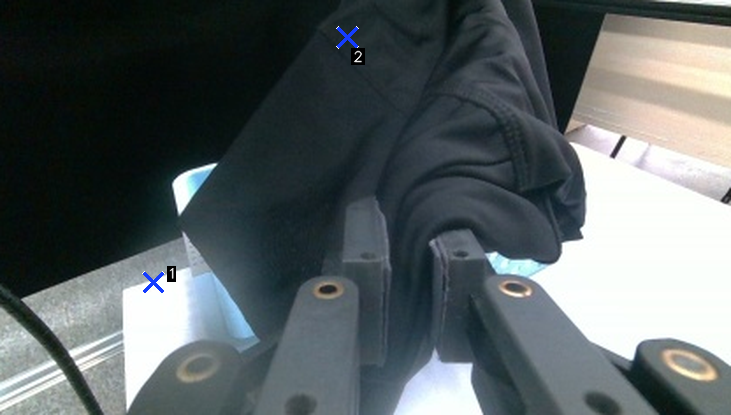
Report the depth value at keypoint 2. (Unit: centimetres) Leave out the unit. 17.6
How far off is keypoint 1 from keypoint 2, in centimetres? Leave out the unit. 29.6
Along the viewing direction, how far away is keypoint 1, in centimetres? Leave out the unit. 35.1
